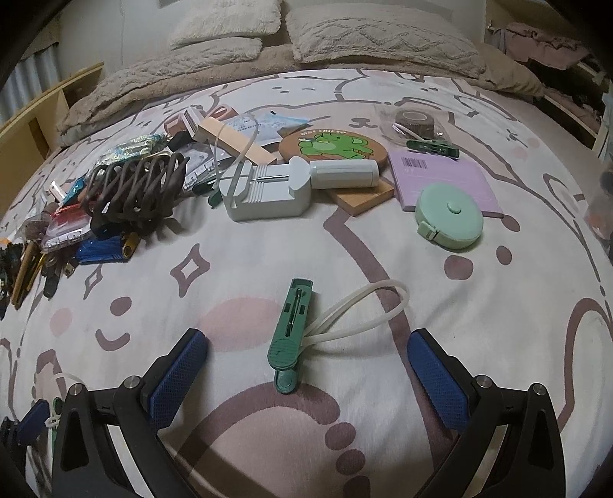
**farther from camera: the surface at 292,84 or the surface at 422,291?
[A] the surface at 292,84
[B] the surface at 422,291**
[A] the surface at 292,84

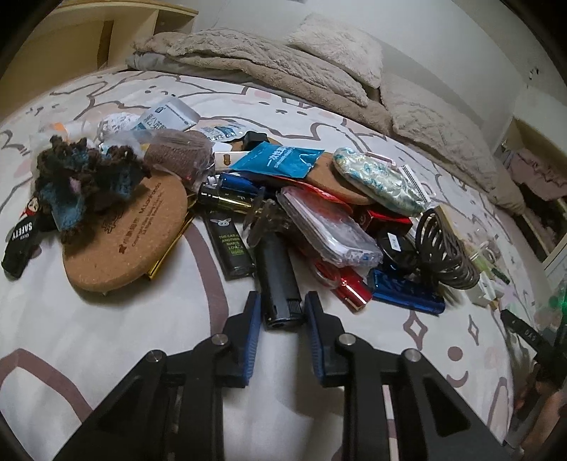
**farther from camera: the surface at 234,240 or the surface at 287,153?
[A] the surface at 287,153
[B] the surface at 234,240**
[A] the surface at 287,153

